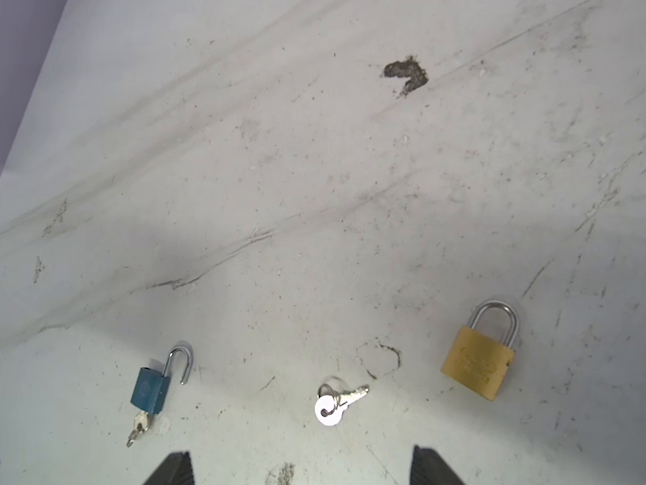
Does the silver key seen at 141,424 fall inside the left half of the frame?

Yes

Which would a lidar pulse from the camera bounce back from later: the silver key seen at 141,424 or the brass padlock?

The silver key

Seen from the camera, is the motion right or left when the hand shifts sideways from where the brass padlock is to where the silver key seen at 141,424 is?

Left

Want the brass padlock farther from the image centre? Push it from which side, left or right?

Left

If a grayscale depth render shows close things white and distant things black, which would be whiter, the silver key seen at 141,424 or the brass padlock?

The brass padlock

